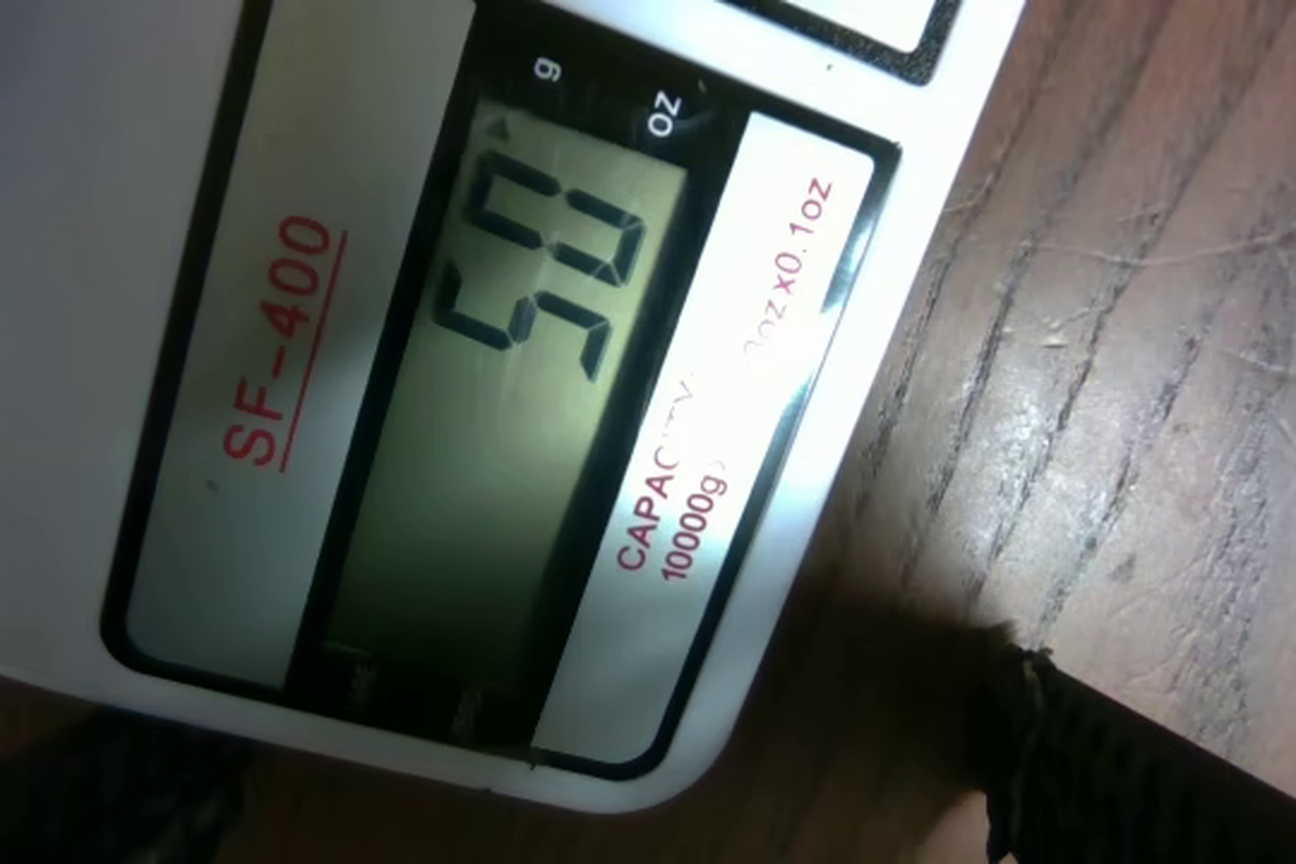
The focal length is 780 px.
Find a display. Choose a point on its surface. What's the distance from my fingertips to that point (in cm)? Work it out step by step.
Where the fingertips would meet: at (612, 709), depth ~ 9.5 cm
Display: at (560, 205), depth ~ 7.0 cm
Ahead = object depth - fingertip depth = 7.0 - 9.5 = -2.5 cm
Right of the fingertips ~ -0.4 cm
Down from the fingertips ~ -5.4 cm
Distance = sqrt(ahead**2 + right**2 + down**2) = sqrt((-2.5)**2 + (-0.4)**2 + (-5.4)**2) = 6.0 cm
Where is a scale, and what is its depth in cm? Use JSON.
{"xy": [380, 298], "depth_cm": 7.0}
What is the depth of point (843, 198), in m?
0.072
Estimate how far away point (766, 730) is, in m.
0.096
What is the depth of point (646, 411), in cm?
7.5
